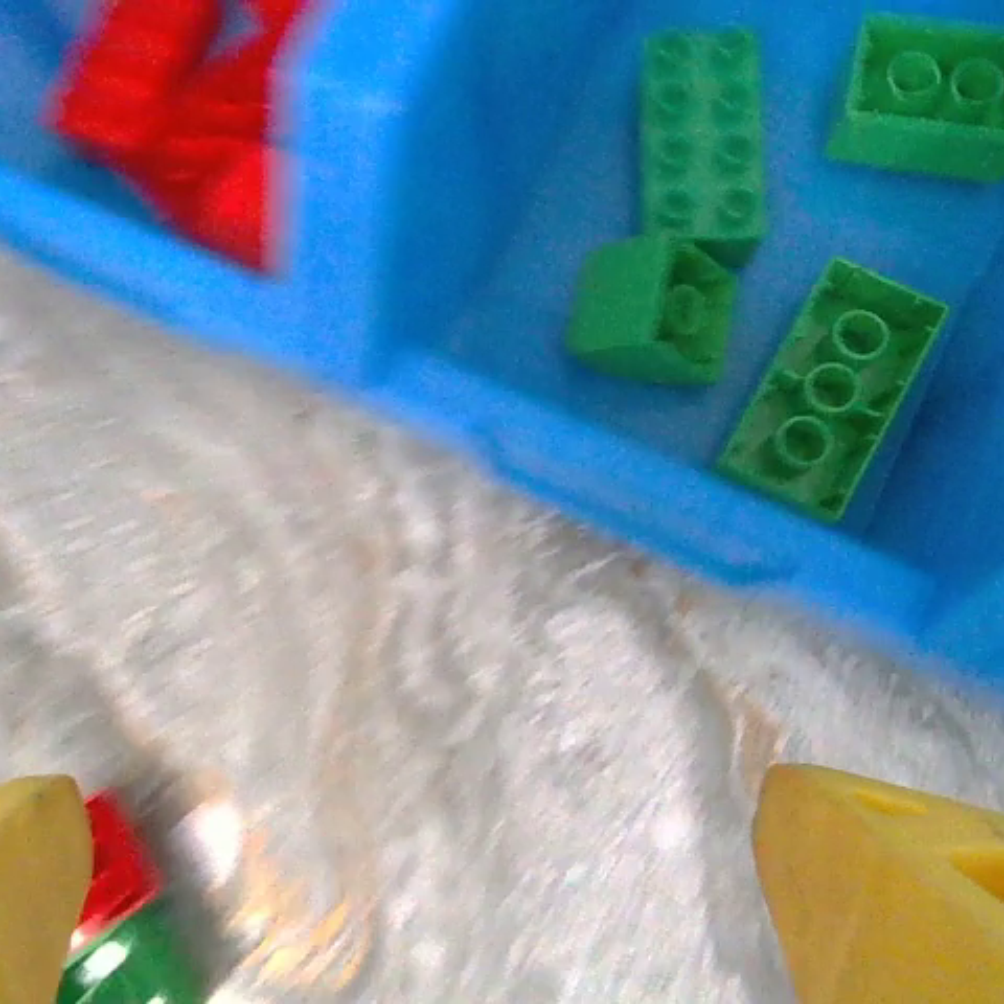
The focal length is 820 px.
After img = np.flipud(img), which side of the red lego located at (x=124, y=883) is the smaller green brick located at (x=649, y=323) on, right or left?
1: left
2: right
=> 2
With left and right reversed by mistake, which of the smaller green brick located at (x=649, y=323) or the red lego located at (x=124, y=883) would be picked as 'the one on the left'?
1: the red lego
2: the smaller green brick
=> 2
